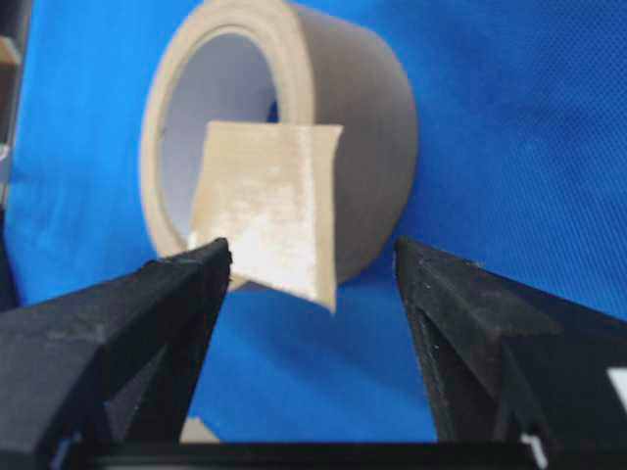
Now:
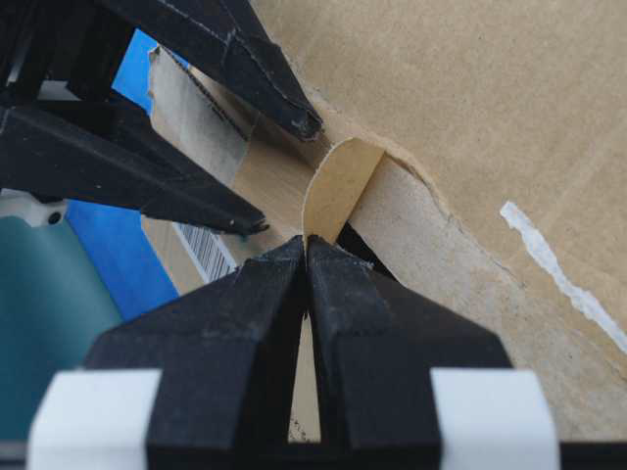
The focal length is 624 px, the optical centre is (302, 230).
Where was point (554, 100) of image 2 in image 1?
out of view
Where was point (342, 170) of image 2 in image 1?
out of view
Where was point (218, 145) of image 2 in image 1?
out of view
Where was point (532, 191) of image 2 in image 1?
out of view
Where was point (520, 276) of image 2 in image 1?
out of view
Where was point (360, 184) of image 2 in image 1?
out of view
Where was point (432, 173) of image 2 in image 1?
out of view
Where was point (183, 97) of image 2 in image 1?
out of view
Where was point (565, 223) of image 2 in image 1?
out of view
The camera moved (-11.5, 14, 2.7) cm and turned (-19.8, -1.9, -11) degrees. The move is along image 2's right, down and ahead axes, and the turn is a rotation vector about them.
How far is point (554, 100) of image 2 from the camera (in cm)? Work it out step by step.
Same point in image 1: out of view, so can't triangulate
Depth by eye ≈ 13.7 cm
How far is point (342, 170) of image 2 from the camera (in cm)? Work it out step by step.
Same point in image 1: out of view, so can't triangulate
Depth by eye ≈ 17.3 cm
